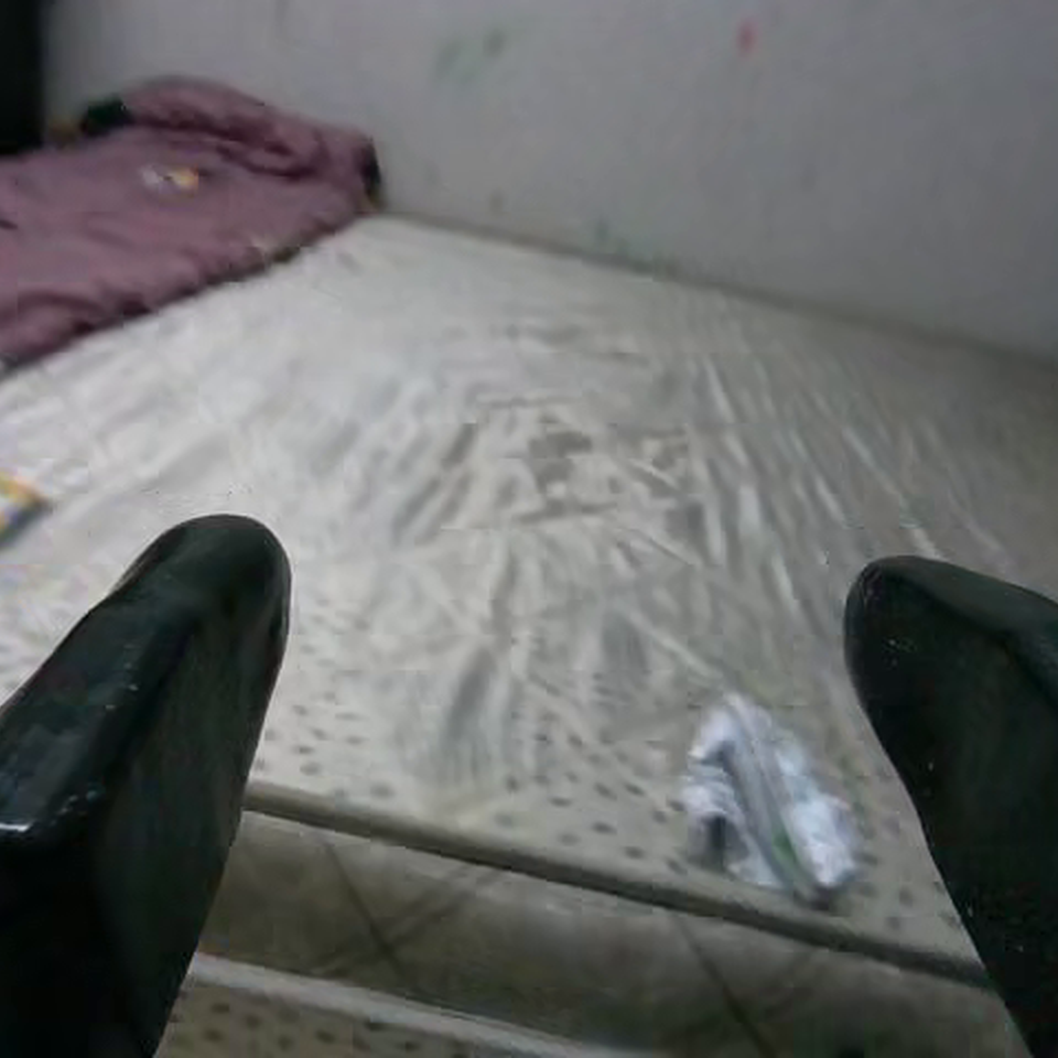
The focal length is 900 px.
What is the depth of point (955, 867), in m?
0.082
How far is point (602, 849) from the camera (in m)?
0.369
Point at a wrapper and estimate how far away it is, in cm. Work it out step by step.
Pixel: (765, 799)
Edge pixels: (745, 880), (800, 743)
Size in pixels = √((800 - 745)² + (880 - 743)²) = 148 px
True size ≈ 6.2 cm
Depth = focal length × true size / size in pixels = 900 × 6.2 / 148 = 37.7 cm
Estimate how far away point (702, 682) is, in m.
0.483
